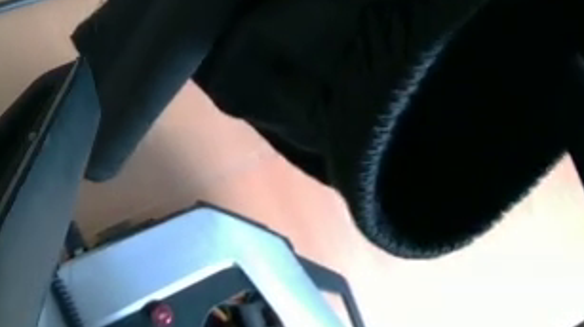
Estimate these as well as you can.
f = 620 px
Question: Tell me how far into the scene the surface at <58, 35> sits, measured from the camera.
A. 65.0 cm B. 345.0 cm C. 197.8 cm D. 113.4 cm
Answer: D.

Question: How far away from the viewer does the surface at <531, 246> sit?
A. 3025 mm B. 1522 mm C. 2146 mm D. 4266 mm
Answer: B.

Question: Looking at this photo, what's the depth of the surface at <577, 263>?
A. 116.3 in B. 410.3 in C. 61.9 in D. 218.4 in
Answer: C.

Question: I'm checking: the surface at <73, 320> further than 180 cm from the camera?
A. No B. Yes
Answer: A.

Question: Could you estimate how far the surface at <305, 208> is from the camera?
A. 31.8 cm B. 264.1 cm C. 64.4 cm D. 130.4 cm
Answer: D.

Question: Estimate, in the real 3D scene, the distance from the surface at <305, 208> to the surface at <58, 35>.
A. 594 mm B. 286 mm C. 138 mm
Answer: A.

